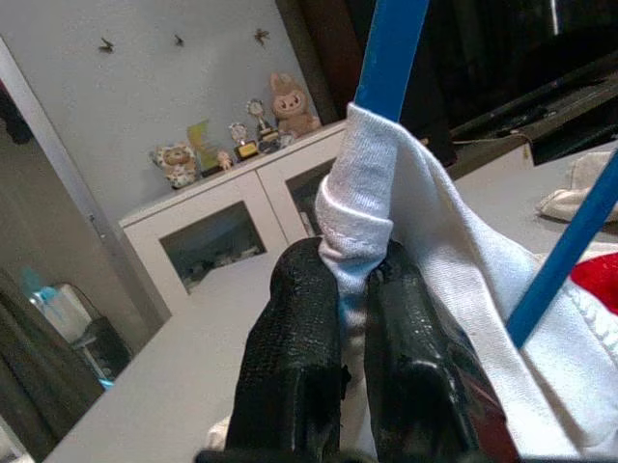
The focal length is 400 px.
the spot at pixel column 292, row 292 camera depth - 7cm
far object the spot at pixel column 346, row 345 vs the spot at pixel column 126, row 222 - the spot at pixel column 126, row 222
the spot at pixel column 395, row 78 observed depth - 7cm
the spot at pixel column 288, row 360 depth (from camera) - 6cm
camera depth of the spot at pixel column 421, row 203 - 8cm
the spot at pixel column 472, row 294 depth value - 9cm
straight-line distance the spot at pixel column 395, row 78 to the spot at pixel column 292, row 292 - 4cm
